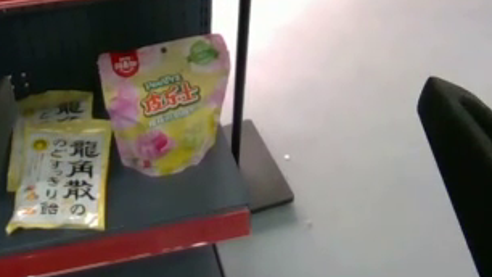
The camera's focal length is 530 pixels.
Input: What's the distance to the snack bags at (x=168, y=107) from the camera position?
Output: ~71.7 cm.
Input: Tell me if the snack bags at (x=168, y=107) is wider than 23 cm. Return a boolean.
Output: False
